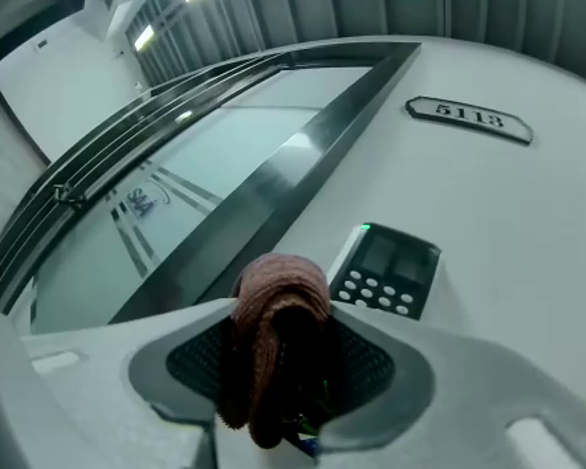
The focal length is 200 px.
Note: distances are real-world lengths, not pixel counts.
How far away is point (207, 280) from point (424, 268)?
0.609 feet

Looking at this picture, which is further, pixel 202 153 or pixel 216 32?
pixel 216 32

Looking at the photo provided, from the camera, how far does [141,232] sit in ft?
1.27

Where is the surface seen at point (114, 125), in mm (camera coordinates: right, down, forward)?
(-1341, -766, 1034)

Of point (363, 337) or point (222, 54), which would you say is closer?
point (363, 337)

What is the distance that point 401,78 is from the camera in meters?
0.44

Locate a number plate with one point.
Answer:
[471, 121]

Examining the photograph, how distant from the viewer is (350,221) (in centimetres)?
22.5

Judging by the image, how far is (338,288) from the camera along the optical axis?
15.3 centimetres

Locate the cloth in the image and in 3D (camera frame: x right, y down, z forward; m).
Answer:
(277, 337), at (-0.007, 0.049, 0.092)

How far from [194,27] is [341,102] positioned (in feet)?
11.68

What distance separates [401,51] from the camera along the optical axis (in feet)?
1.83

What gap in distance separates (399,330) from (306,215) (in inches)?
7.26

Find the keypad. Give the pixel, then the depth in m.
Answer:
[387, 273], 0.149 m

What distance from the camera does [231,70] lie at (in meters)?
0.96

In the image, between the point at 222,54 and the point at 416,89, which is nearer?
the point at 416,89

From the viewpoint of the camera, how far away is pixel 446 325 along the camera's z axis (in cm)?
14.4

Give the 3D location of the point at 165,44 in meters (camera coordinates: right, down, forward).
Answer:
(-2.429, -3.497, 2.311)

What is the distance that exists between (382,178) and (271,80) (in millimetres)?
1050

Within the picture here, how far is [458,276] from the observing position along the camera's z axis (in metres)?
0.16
